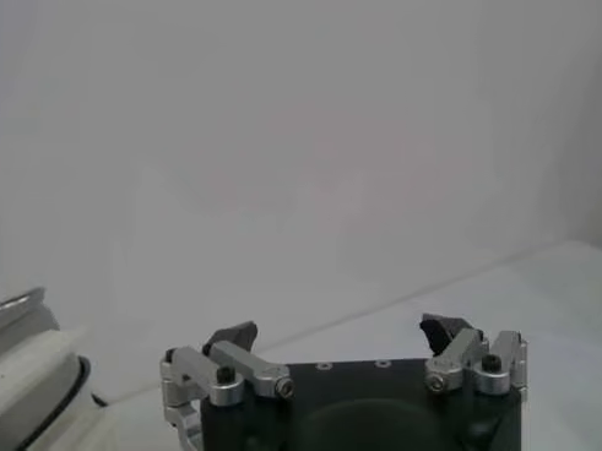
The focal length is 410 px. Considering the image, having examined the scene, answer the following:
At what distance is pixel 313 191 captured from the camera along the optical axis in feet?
1.710

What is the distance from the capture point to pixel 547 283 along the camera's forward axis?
1.442 ft

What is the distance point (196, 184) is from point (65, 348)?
305mm

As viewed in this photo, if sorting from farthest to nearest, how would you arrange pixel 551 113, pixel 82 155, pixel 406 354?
pixel 82 155
pixel 551 113
pixel 406 354

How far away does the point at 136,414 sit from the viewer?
55.7 centimetres

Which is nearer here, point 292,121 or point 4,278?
point 292,121

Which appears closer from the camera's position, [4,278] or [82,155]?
[82,155]

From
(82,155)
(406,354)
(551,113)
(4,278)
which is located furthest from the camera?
(4,278)

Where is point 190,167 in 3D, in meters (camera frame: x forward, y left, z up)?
(0.527, 0.141, 0.075)

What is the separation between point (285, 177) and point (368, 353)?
0.238 metres

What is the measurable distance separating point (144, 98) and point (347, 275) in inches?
13.54

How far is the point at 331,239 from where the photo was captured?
21.20 inches

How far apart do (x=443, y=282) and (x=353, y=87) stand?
284 millimetres

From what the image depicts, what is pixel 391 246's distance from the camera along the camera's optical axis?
535 millimetres

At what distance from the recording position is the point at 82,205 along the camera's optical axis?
56.5cm

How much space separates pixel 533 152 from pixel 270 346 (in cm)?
44.0

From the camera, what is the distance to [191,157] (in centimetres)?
52.3

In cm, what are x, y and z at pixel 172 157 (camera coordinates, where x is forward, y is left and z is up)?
(52.6, 16.4, 8.7)

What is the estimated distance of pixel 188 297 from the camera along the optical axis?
22.88 inches

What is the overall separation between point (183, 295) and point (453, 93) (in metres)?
0.446

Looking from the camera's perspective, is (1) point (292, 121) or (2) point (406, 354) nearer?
(2) point (406, 354)

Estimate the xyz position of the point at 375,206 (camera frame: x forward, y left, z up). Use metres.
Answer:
(0.521, -0.097, 0.024)

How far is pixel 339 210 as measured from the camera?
526 mm
